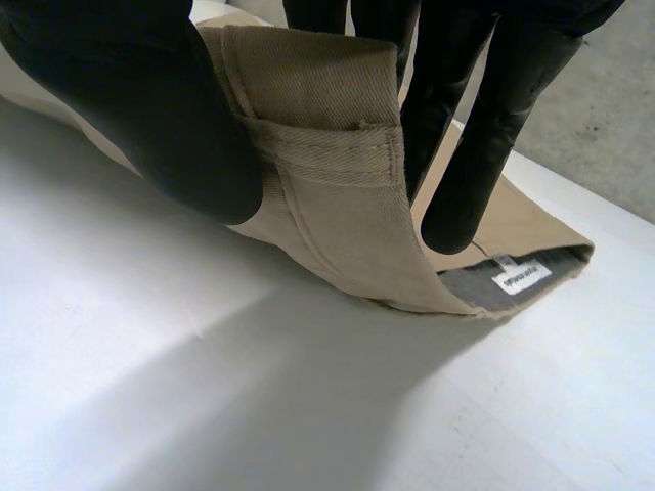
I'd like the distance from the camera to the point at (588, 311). Close to 0.293 metres.
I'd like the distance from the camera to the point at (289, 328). Close to 0.186 metres.
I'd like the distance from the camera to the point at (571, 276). Close to 0.325 metres.
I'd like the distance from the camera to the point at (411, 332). Close to 0.207 metres.
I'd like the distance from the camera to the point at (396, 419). Close to 0.167 metres.
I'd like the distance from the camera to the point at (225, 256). Close to 0.209 metres.
